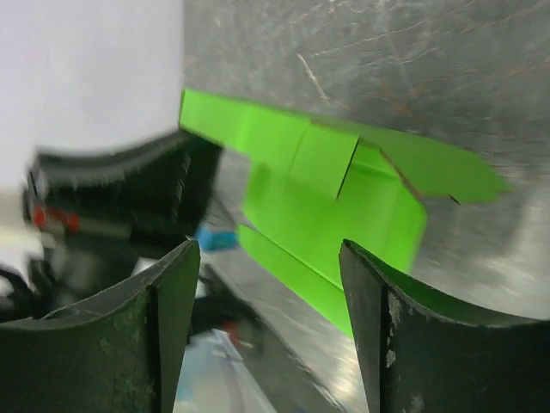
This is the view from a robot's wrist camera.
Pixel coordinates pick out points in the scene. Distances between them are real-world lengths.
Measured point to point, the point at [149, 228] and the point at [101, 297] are twelve centimetres apart.
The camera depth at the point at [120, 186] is nineteen centimetres.
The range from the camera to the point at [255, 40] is thirty-nine centimetres.
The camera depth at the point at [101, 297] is nine centimetres.
